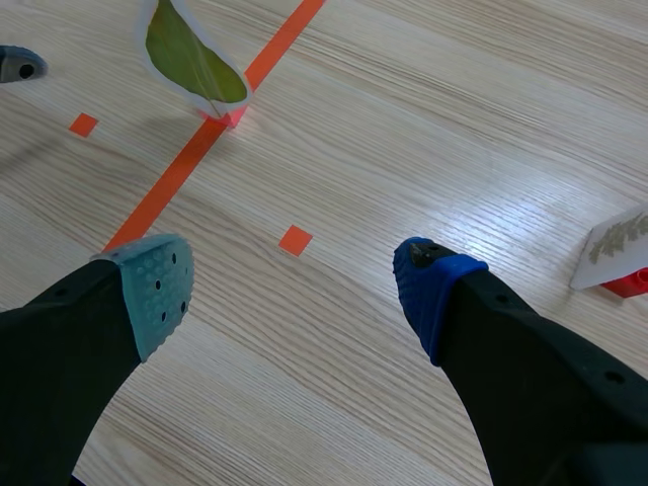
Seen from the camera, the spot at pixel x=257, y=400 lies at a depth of 27 centimetres.
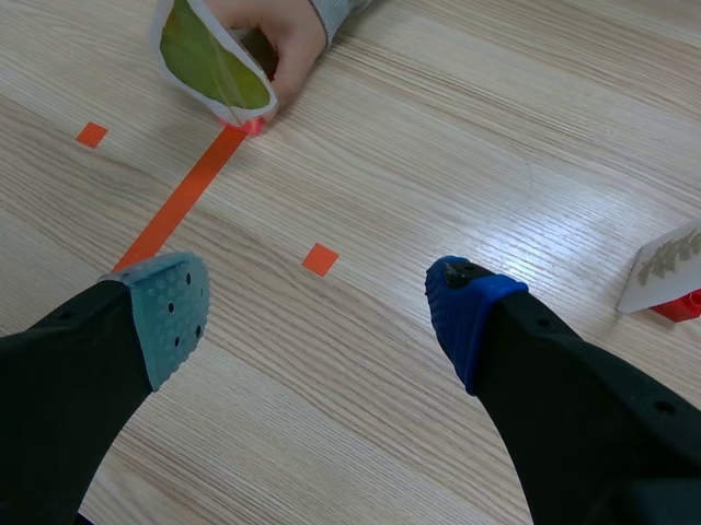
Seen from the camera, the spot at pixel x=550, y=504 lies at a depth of 8 centimetres.
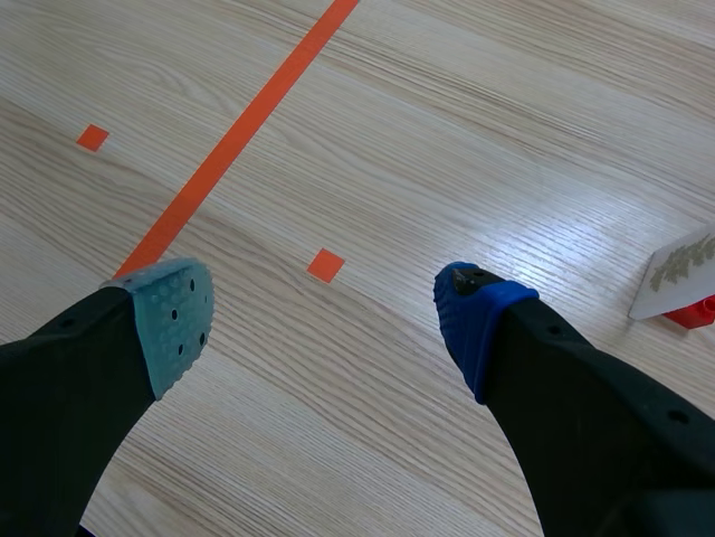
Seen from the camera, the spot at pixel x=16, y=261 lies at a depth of 31 centimetres.
